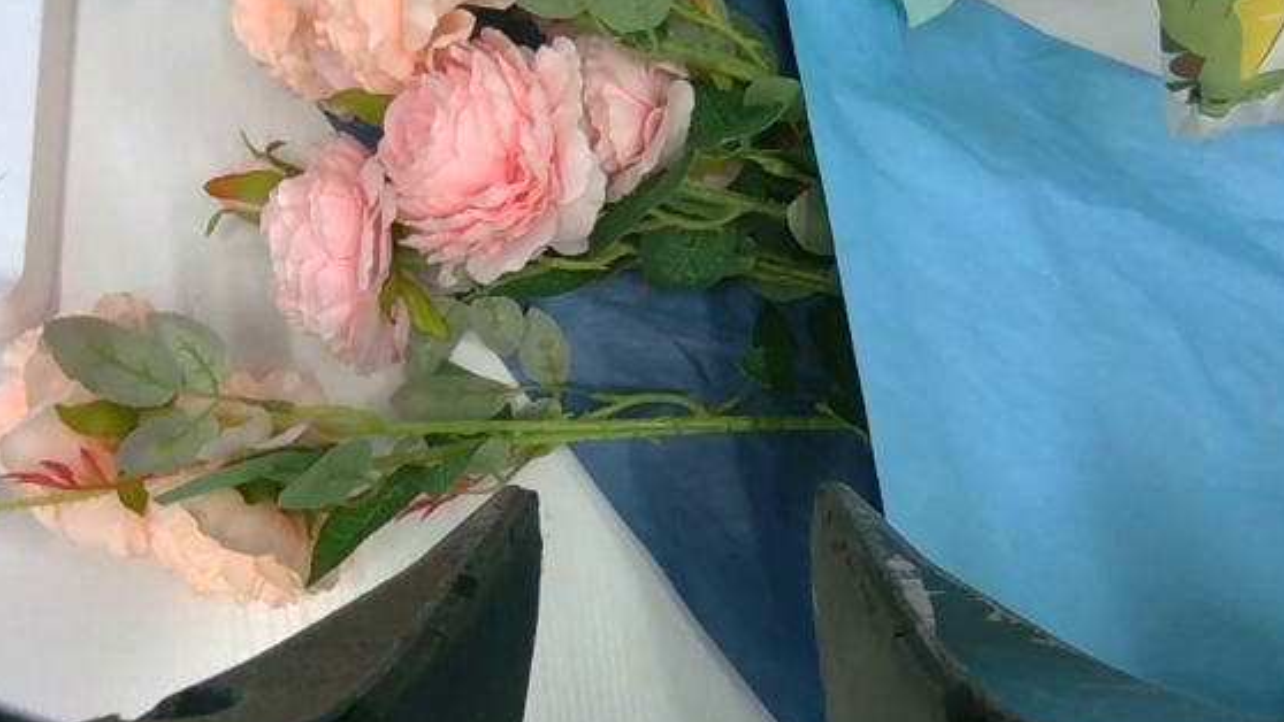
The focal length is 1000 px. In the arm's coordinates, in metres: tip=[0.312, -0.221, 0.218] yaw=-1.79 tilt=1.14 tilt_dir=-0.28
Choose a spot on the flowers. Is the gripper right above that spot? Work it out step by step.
Flowers: at (456, 152)
Going straight down, the gripper lands at: (604, 585)
Error right in the picture ≈ -0.047 m
Error up in the picture ≈ 0.110 m
Picture right, in the arm's axes = (cos(yaw), sin(yaw)) = (cos(-1.79), sin(-1.79)) = (-0.217, -0.976)
Picture up, in the arm's axes = (-sin(yaw), cos(yaw)) = (0.976, -0.217)
Move = error right · picture right + error up · picture up = -0.047 · (-0.217, -0.976) + 0.110 · (0.976, -0.217) = (0.118, 0.022) m
Target = tip + move = (0.312, -0.221) + (0.118, 0.022) = (0.430, -0.199) m
Length of the move = √(0.118² + 0.022²) = 0.120 m
Lined up (within 0.02 m)? 0.120 ≥ 0.02, so no
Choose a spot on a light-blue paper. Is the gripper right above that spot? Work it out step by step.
Light-blue paper: at (1213, 313)
Going straight down, the gripper lands at: (604, 585)
Error right in the picture ≈ 0.221 m
Error up in the picture ≈ 0.096 m
Picture right, in the arm's axes = (cos(yaw), sin(yaw)) = (cos(-1.79), sin(-1.79)) = (-0.217, -0.976)
Picture up, in the arm's axes = (-sin(yaw), cos(yaw)) = (0.976, -0.217)
Move = error right · picture right + error up · picture up = 0.221 · (-0.217, -0.976) + 0.096 · (0.976, -0.217) = (0.046, -0.237) m
Target = tip + move = (0.312, -0.221) + (0.046, -0.237) = (0.358, -0.458) m
Length of the move = √(0.046² + (-0.237)²) = 0.241 m
Lined up (within 0.02 m)? 0.241 ≥ 0.02, so no
